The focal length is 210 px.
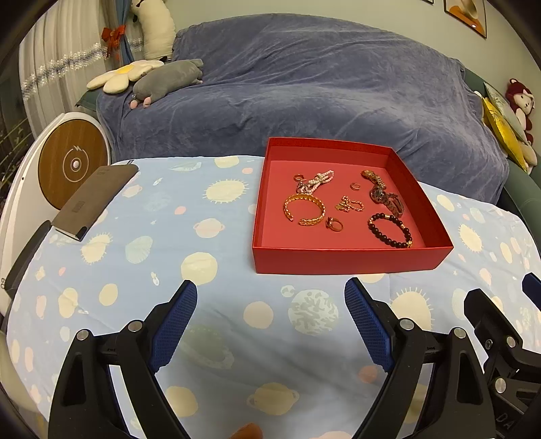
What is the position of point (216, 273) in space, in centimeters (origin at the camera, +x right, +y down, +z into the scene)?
(-6.2, 5.2, 22.8)

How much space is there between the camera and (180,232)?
26.8 cm

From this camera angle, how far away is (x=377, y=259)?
19.9 centimetres

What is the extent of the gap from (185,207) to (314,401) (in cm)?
30.1

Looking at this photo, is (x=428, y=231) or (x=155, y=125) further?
(x=155, y=125)

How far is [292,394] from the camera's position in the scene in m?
0.142

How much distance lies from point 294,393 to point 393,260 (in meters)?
0.169

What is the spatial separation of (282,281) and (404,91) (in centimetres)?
119.5

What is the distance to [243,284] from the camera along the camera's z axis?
8.64 inches

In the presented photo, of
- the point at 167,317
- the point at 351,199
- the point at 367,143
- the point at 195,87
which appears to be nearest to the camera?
the point at 167,317

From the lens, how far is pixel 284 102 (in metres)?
0.687

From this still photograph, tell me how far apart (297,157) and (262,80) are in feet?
2.686

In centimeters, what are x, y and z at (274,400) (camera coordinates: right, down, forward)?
(0.2, 15.3, 13.8)

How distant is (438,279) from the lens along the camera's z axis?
20.7cm

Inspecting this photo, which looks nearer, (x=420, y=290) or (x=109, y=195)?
(x=420, y=290)

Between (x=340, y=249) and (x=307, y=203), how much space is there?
0.417 feet

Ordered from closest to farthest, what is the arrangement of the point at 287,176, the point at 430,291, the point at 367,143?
the point at 430,291 → the point at 287,176 → the point at 367,143

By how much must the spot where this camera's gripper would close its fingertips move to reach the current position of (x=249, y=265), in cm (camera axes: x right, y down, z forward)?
(-2.5, 0.9, 10.5)

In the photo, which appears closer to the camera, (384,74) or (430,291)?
(430,291)

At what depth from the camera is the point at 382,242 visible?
0.827 ft

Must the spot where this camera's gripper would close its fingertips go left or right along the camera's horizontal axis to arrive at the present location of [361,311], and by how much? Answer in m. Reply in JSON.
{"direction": "right", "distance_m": 0.044}

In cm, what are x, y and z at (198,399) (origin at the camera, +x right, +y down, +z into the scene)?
(-6.7, 15.9, 13.4)

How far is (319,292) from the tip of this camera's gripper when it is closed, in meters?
0.101

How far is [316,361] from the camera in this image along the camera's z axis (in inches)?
6.42

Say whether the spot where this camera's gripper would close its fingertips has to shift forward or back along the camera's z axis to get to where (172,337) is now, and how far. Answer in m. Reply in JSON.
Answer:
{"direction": "back", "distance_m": 0.061}

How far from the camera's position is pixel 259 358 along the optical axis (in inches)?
6.55

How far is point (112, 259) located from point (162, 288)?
10.8cm
